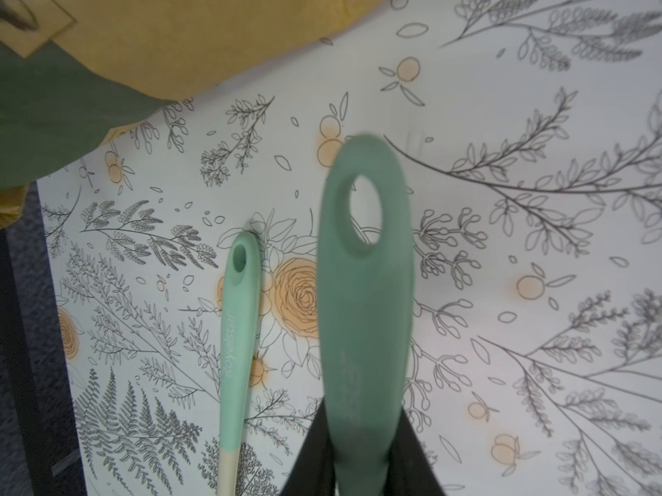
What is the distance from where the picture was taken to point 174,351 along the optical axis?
185 millimetres

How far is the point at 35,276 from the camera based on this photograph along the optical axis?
0.26 metres

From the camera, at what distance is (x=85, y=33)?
87 mm

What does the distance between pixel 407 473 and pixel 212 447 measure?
0.566 feet

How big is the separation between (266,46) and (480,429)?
0.552ft

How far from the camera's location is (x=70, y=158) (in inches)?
5.70

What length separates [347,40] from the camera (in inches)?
4.34

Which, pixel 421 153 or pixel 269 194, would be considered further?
pixel 269 194

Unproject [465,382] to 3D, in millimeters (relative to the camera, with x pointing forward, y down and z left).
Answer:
(114, 54, -57)

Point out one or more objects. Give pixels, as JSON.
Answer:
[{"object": "teal-handled turner", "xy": [364, 300]}]

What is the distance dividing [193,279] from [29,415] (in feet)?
0.77

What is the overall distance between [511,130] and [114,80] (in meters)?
0.14

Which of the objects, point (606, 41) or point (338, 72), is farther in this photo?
point (338, 72)

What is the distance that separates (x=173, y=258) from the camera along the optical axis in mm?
171

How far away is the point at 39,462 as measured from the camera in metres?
0.27

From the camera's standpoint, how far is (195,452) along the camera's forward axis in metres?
0.19

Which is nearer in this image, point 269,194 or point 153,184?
point 269,194

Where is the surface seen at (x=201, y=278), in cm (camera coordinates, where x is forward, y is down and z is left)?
(16.5, 1.6, 7.2)
